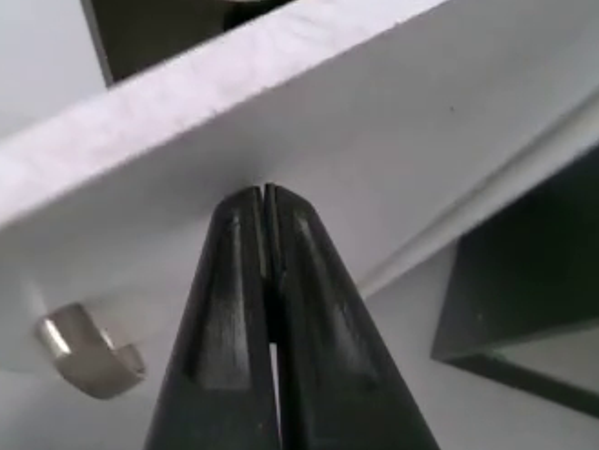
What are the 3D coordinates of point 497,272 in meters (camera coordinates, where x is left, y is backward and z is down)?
(-0.243, -0.784, 0.060)

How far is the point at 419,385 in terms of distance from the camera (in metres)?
0.959

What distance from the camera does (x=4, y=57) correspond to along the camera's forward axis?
1.466 ft

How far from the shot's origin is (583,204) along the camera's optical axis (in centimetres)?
64.1

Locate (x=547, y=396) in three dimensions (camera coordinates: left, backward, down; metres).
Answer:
(-0.375, -0.969, 0.264)

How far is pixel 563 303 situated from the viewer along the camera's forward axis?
59.9cm

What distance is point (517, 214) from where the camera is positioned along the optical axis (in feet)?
2.601

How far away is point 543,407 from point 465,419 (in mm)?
127

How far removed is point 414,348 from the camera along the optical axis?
3.186 ft

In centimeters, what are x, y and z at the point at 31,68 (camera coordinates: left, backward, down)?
(21.1, -45.1, -12.4)

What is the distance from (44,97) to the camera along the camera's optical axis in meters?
0.494

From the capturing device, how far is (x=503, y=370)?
2.964 feet

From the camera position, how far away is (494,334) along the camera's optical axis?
2.404ft

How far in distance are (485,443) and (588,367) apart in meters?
0.302
